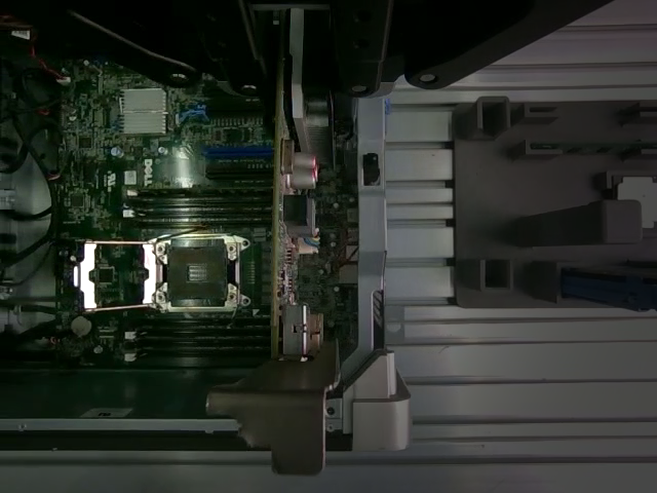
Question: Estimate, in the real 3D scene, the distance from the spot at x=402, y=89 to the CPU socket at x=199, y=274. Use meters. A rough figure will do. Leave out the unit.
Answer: 0.28

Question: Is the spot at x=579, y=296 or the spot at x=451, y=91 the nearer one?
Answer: spot at x=579, y=296

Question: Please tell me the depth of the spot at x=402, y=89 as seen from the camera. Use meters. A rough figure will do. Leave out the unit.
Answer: 0.41

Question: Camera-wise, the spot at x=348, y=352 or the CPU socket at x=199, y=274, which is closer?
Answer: spot at x=348, y=352

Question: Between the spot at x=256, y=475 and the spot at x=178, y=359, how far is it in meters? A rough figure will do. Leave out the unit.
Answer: 0.14

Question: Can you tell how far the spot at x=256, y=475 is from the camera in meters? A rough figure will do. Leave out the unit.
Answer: 0.40

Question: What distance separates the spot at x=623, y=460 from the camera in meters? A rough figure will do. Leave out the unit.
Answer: 0.40

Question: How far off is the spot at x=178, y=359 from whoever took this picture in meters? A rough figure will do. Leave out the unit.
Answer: 0.39

